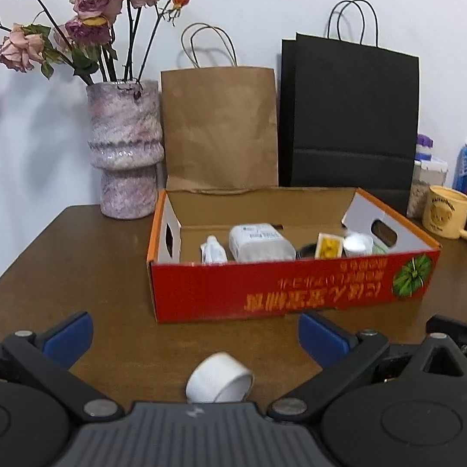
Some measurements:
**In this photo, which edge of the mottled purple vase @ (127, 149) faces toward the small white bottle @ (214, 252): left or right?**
right

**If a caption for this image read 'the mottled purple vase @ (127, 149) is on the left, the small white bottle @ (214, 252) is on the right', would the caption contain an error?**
no

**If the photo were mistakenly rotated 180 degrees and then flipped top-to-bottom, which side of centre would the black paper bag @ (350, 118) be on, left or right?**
left

